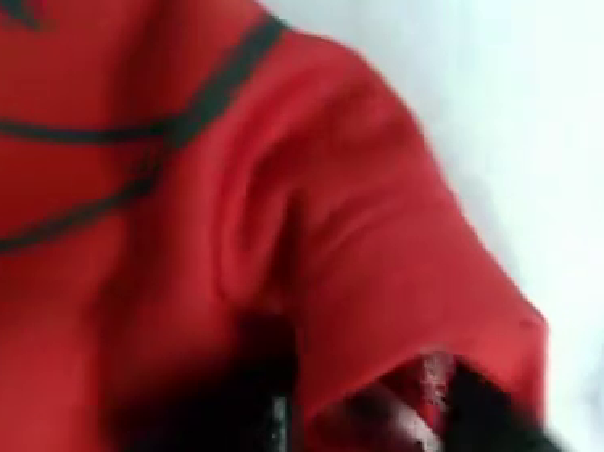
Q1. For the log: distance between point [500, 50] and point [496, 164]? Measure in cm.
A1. 1.9

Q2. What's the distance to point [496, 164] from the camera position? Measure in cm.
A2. 12.6

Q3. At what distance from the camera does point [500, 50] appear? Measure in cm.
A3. 12.1

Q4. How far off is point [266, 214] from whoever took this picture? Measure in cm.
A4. 12.0

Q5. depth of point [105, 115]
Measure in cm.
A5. 11.9

